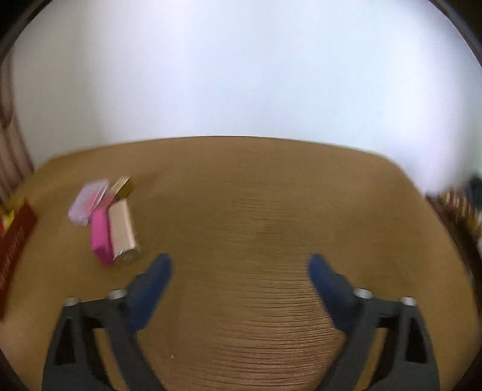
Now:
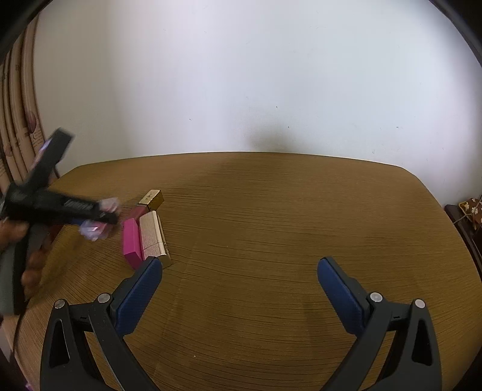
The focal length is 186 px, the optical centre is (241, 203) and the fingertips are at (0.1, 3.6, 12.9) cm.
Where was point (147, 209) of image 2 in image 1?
[116, 199]
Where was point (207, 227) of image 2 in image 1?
[178, 216]
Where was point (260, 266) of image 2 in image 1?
[237, 256]
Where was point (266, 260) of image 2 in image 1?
[243, 250]
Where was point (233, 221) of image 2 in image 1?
[206, 209]
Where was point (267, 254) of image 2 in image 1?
[243, 244]
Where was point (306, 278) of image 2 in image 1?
[286, 267]
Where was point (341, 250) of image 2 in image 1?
[321, 238]
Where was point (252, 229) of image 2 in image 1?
[227, 217]
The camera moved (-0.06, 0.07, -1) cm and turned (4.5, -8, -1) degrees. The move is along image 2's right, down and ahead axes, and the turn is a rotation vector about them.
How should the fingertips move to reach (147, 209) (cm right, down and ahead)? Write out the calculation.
In image 1: (116, 199)
Lens distortion: too large to triangulate
Depth ≈ 20.3 cm
Right of the camera ≈ -11.2 cm
Down from the camera ≈ 0.8 cm
From the fingertips = (right, down, depth) - fingertips = (-11.2, 0.8, 20.3) - (0.1, 3.6, 12.9) = (-11.3, -2.8, 7.4) cm
Would the fingertips close on that exact spot? no
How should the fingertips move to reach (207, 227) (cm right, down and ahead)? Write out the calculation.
In image 1: (178, 216)
Lens distortion: small
Without the rotation = (178, 216) rotated by (-4.5, 8, 1) degrees = (205, 229)
Shift in x = 205 - 207 = -2 px, too small to triangulate
Depth ≈ 17.6 cm
Right of the camera = (x - centre x) * depth / focal length = (207 - 241) * 17.6 / 186 = -3.2 cm
Down from the camera = (y - centre y) * depth / focal length = (227 - 203) * 17.6 / 186 = 2.3 cm
From the fingertips = (right, down, depth) - fingertips = (-3.2, 2.3, 17.6) - (0.1, 3.6, 12.9) = (-3.3, -1.3, 4.7) cm
Would the fingertips close on that exact spot? no
